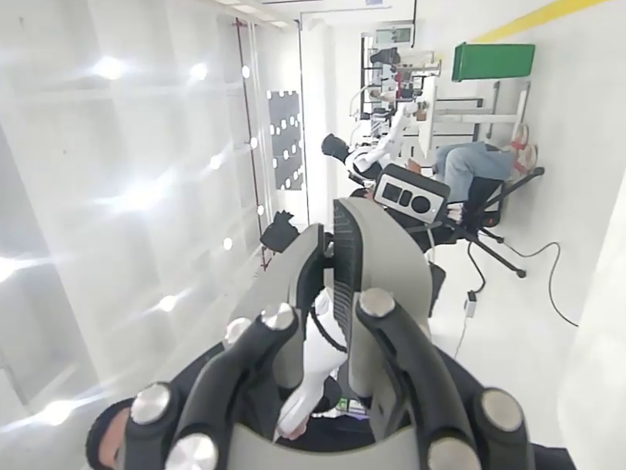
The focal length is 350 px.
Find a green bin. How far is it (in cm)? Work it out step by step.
Pixel: (476, 62)
Edge pixels: (453, 62), (532, 62)
Size in pixels = 532 - 453 = 79 px
Real size: about 50.3 cm
Distance = focal length * real size / size in pixels = 350 * 50.3 / 79 = 222.8 cm
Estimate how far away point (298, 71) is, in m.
7.280
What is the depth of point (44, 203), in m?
3.936
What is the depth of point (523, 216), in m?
2.282
